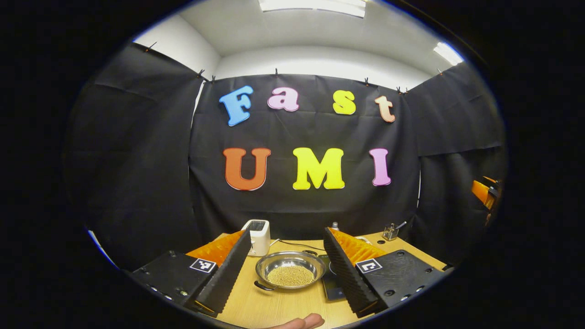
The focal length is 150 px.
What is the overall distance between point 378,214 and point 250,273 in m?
0.90

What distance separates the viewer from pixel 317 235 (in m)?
0.87

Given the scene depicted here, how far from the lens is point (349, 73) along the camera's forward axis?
3.614ft

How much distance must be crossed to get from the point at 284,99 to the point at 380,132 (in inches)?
29.89

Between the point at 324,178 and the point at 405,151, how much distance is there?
2.351ft

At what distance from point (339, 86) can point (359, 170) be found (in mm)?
768

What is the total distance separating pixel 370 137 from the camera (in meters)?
0.93

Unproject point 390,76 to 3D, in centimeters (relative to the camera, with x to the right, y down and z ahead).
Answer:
(117.1, -123.2, 109.4)

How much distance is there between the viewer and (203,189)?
0.87m

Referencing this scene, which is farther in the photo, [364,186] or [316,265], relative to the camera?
[364,186]

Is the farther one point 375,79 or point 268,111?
point 375,79

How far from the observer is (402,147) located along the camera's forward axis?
0.90m

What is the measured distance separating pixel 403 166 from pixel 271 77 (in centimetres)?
128.0

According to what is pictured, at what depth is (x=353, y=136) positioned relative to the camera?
93.5 centimetres

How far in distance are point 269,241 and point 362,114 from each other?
3.751 feet

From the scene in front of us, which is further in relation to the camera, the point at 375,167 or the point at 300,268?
the point at 375,167

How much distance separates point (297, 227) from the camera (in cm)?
87.8

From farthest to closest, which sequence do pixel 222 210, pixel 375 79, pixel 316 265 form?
pixel 375 79
pixel 222 210
pixel 316 265

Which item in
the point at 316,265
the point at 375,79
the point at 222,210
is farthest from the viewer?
the point at 375,79

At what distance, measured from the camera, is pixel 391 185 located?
878 millimetres

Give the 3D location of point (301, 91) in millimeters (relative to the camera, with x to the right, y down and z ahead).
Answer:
(73, -632, 939)

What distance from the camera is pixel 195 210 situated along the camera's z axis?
2.752 feet

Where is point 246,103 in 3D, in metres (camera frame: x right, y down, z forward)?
(-0.319, -0.517, 0.906)
